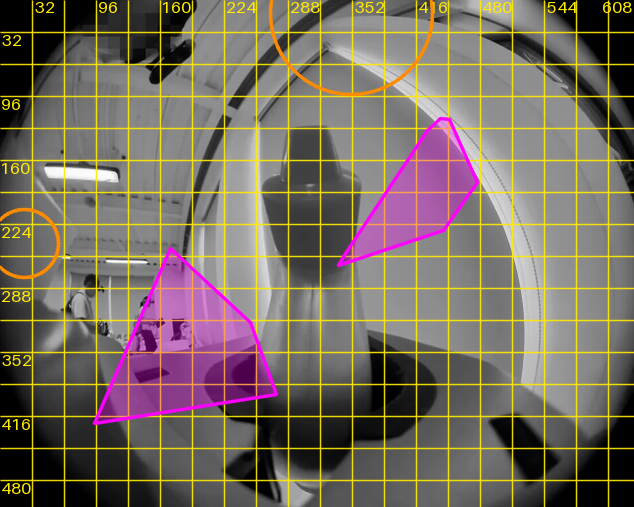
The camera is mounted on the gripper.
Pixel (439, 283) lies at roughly 0.25 m from the camera.
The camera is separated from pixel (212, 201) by 1.69 m.
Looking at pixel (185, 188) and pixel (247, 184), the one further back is pixel (185, 188).
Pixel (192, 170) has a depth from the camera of 1.35 m.
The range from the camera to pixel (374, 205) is 0.36 m.
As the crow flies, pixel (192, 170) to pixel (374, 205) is 2.10 m.
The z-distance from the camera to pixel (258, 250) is 0.69 m.
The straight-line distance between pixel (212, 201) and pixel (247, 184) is 1.39 m.
